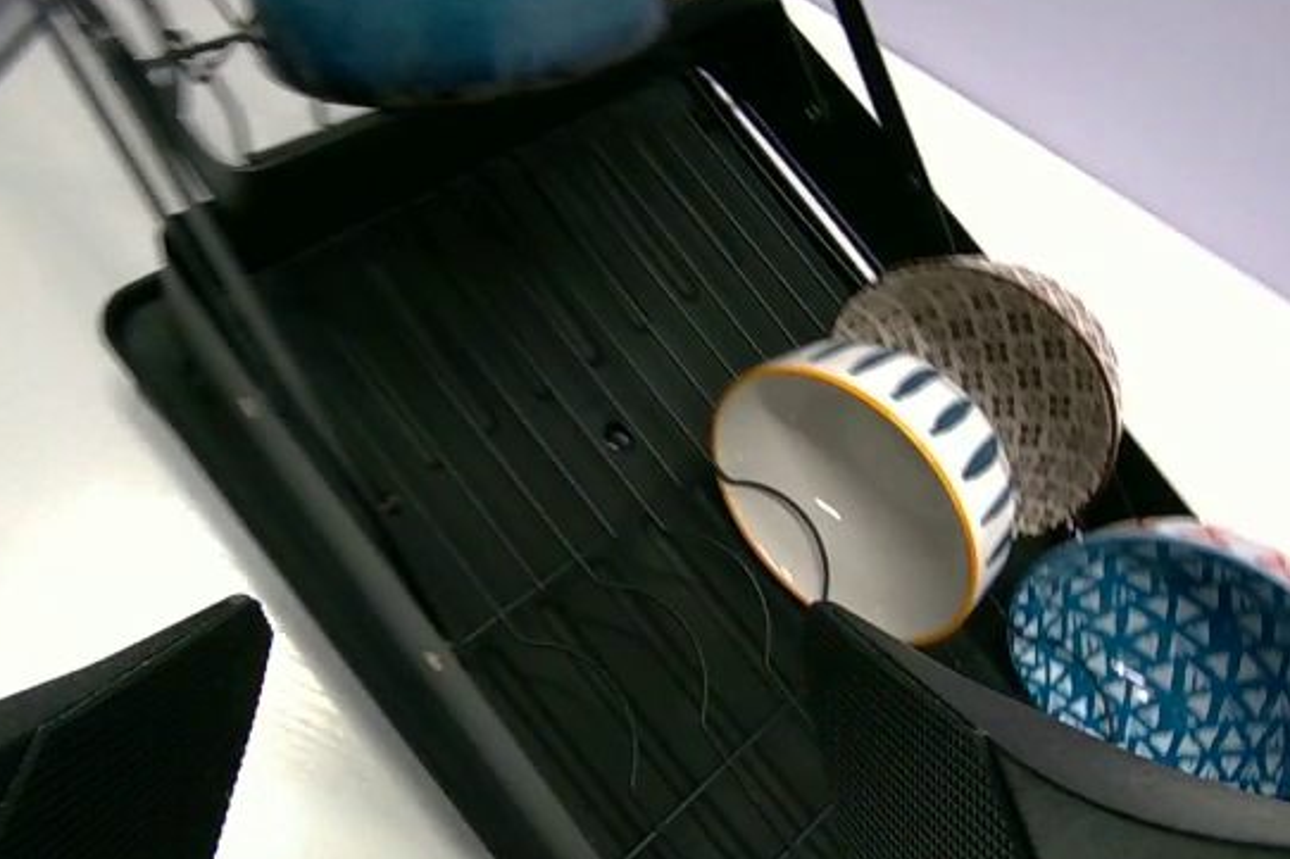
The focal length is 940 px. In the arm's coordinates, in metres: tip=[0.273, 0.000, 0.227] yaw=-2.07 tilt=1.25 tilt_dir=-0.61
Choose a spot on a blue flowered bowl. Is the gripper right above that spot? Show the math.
Blue flowered bowl: pixel (1167, 636)
Going straight down, the gripper lands at: (359, 742)
Gap right in the picture ≈ 0.321 m
Gap up in the picture ≈ 0.051 m
Picture right, in the arm's axes = (cos(yaw), sin(yaw)) = (cos(-2.07), sin(-2.07)) = (-0.479, -0.878)
Picture up, in the arm's axes = (-sin(yaw), cos(yaw)) = (0.878, -0.479)
Move = gap right × picture right + gap up × picture up = 0.321 × (-0.479, -0.878) + 0.051 × (0.878, -0.479) = (-0.109, -0.306) m
Goal = tip + move = (0.273, 0.000) + (-0.109, -0.306) = (0.164, -0.306) m
Length of the move = √((-0.109)² + (-0.306)²) = 0.325 m
Lined up (within 0.02 m)? 0.325 ≥ 0.02, so no
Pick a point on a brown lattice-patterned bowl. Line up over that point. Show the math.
Brown lattice-patterned bowl: pixel (1007, 334)
Going straight down, the gripper lands at: (359, 742)
Gap right in the picture ≈ 0.204 m
Gap up in the picture ≈ 0.142 m
Picture right, in the arm's axes = (cos(yaw), sin(yaw)) = (cos(-2.07), sin(-2.07)) = (-0.479, -0.878)
Picture up, in the arm's axes = (-sin(yaw), cos(yaw)) = (0.878, -0.479)
Move = gap right × picture right + gap up × picture up = 0.204 × (-0.479, -0.878) + 0.142 × (0.878, -0.479) = (0.027, -0.247) m
Goal = tip + move = (0.273, 0.000) + (0.027, -0.247) = (0.300, -0.247) m
Length of the move = √(0.027² + (-0.247)²) = 0.248 m
Lined up to begin with (within 0.02 m)? 0.248 ≥ 0.02, so no
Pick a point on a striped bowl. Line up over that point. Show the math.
Striped bowl: pixel (865, 474)
Going straight down, the gripper lands at: (359, 742)
Gap right in the picture ≈ 0.159 m
Gap up in the picture ≈ 0.092 m
Picture right, in the arm's axes = (cos(yaw), sin(yaw)) = (cos(-2.07), sin(-2.07)) = (-0.479, -0.878)
Picture up, in the arm's axes = (-sin(yaw), cos(yaw)) = (0.878, -0.479)
Move = gap right × picture right + gap up × picture up = 0.159 × (-0.479, -0.878) + 0.092 × (0.878, -0.479) = (0.005, -0.184) m
Goal = tip + move = (0.273, 0.000) + (0.005, -0.184) = (0.278, -0.184) m
Length of the move = √(0.005² + (-0.184)²) = 0.184 m
Lined up to begin with (within 0.02 m)? 0.184 ≥ 0.02, so no
